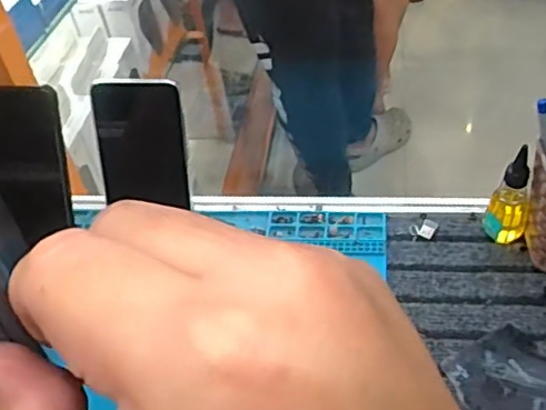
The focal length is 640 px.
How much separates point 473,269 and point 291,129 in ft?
2.91

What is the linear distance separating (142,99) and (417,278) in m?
0.28

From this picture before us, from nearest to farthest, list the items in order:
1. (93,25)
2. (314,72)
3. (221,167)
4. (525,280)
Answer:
1. (525,280)
2. (93,25)
3. (314,72)
4. (221,167)

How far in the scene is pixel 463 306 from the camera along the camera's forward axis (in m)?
0.53

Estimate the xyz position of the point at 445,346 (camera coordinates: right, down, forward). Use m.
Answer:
(0.138, 0.114, 0.505)

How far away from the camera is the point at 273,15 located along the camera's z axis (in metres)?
1.30

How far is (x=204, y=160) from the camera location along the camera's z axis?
1.43 meters

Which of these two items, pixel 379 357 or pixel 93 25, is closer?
pixel 379 357

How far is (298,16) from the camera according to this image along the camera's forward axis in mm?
1259

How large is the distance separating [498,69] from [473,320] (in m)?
1.70

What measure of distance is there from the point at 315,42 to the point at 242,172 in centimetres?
66.4

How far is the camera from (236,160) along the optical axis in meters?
1.87

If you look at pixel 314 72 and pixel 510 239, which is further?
pixel 314 72

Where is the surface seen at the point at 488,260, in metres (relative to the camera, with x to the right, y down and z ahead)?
(0.194, 0.050, 0.564)

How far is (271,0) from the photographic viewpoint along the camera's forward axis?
1.28 meters

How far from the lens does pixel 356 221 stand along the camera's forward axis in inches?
23.92

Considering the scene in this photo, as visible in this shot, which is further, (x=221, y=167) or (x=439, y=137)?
(x=439, y=137)

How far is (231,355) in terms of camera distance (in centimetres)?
11.2

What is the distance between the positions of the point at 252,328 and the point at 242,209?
1.719 feet

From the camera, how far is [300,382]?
0.12 m

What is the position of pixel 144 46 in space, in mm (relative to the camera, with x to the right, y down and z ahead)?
(-214, -266, 1098)

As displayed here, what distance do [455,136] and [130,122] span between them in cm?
153.2

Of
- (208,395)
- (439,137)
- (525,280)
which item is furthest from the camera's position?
(439,137)
